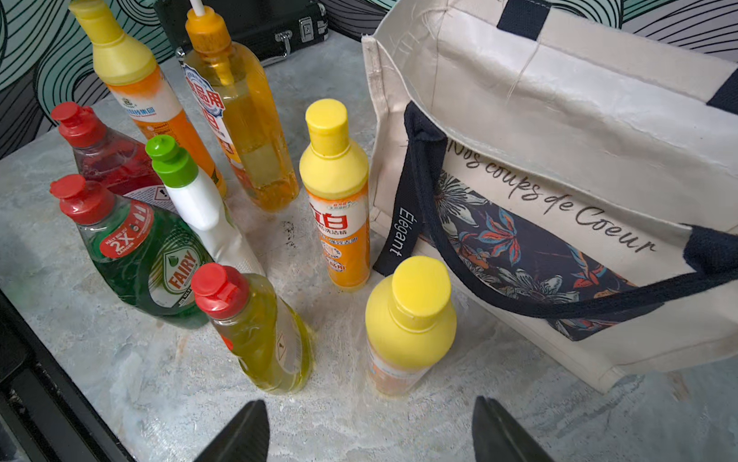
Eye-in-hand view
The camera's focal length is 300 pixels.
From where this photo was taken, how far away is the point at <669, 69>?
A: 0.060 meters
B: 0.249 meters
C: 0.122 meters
B
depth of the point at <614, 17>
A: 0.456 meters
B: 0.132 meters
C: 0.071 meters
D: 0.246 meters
A
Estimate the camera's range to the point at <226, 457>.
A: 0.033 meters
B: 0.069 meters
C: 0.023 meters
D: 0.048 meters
B
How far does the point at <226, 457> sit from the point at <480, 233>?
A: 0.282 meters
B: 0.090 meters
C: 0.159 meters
A
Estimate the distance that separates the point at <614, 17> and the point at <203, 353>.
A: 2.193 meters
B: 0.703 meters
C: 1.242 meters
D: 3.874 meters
B
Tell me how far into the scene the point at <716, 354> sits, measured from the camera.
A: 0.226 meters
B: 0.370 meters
A
